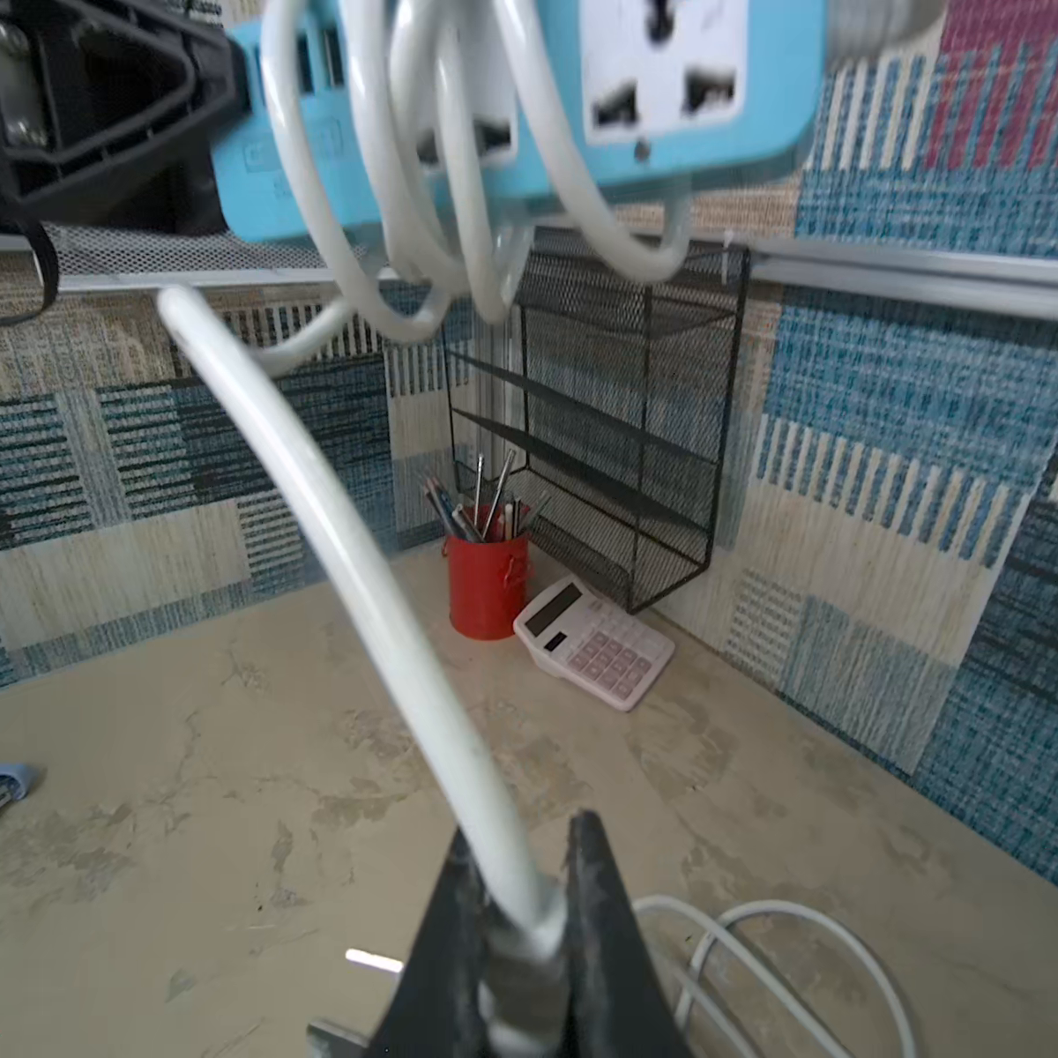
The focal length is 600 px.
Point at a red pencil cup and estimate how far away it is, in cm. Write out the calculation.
Position in the image: (487, 567)
Edges: (485, 543), (488, 640)
Span in pixels = sqrt((488 - 485)**2 + (640 - 543)**2) = 97 px
Actual span ~ 10.9 cm
Depth = focal length * actual span / span in pixels = 600 * 10.9 / 97 = 67.4 cm
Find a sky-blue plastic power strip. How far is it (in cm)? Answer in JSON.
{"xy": [745, 148], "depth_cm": 12.2}
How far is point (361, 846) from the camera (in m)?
0.457
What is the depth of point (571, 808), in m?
0.488
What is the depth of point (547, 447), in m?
0.775
